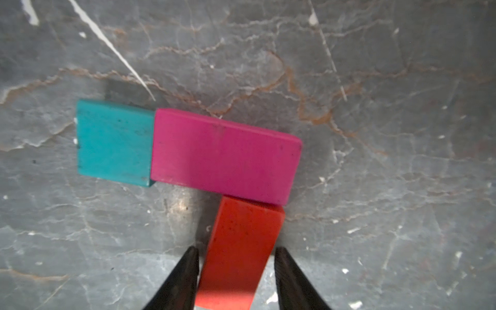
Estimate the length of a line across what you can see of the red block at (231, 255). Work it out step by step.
True size ≈ 2.9 cm
Edges: (207, 248), (265, 265)
Size in pixels = √((265 − 207)² + (265 − 248)²) = 60 px
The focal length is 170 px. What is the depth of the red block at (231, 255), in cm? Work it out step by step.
Depth = focal length × true size ÷ size in pixels = 170 × 2.9 ÷ 60 = 8.2 cm
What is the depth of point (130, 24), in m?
0.074
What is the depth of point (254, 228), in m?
0.079
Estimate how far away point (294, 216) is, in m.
0.096
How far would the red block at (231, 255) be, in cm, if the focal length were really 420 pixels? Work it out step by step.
Depth = focal length × true size ÷ size in pixels = 420 × 2.9 ÷ 60 = 20.3 cm
